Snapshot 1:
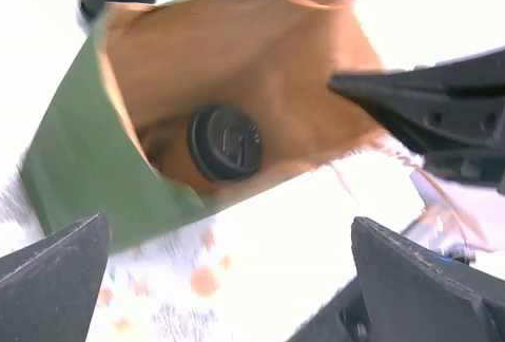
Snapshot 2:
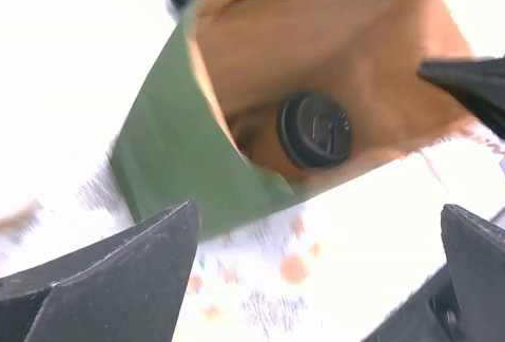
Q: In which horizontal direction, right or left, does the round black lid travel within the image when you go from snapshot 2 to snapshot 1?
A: left
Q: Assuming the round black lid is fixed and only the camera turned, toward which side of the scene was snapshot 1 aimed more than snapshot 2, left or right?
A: right
